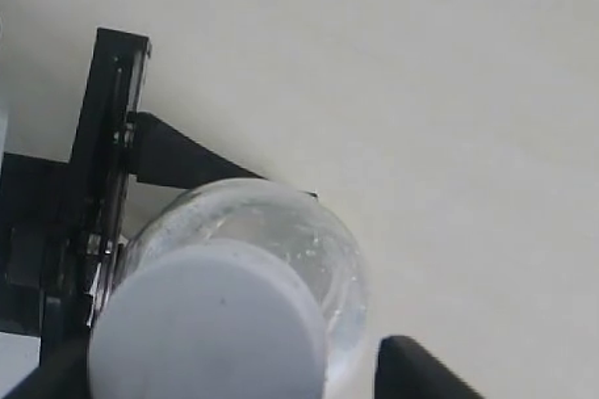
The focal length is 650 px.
The estimated depth of the white bottle cap at pixel (212,369) from the camera is 0.10 m.
In this camera frame, the fingers aim at the white bottle cap at pixel (212,369) once they move up.
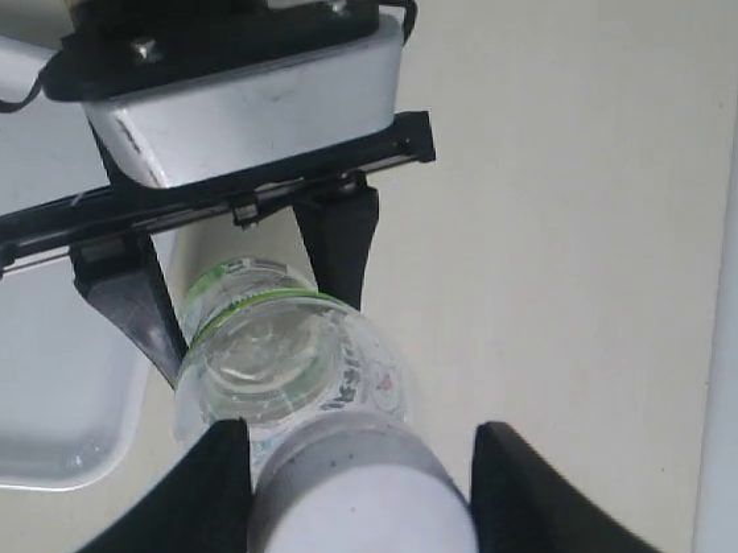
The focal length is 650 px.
The estimated depth of the cap at pixel (365,536) from the camera is 0.10 m.
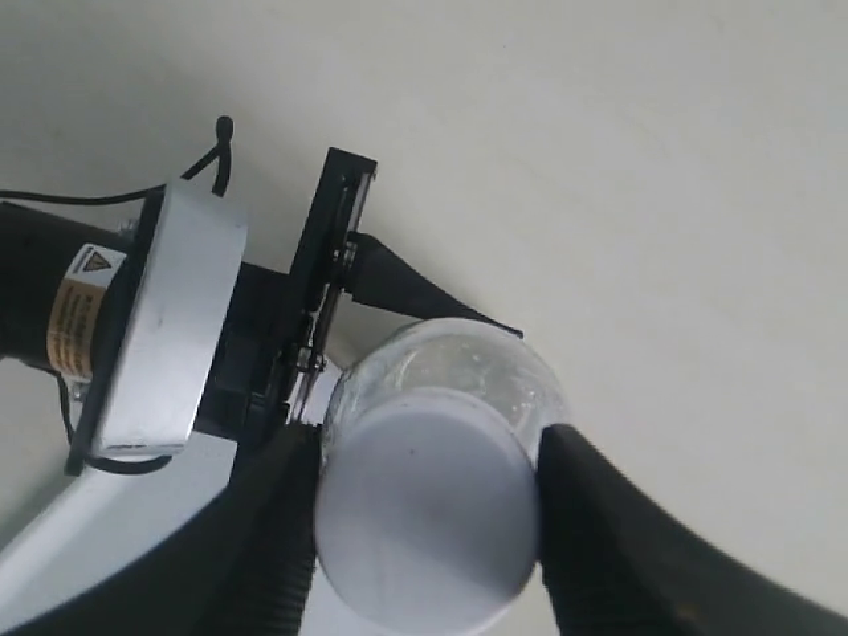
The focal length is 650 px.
The estimated depth of the tray at pixel (80,557) from the camera is 0.35 m.
